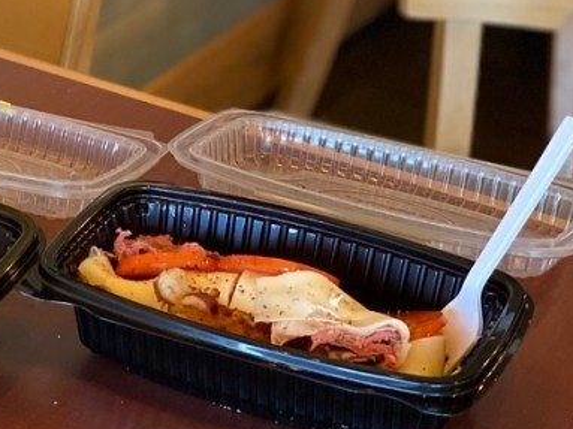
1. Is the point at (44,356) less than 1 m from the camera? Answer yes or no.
No
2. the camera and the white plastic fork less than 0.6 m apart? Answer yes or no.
No
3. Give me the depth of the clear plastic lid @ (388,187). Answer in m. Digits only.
1.50
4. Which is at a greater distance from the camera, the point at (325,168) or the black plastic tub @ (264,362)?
point at (325,168)
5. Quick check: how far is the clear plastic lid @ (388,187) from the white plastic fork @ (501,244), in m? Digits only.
0.18
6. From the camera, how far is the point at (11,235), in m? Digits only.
1.37
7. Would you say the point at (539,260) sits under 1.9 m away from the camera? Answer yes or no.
Yes
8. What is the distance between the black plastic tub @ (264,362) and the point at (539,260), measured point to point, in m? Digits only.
0.21
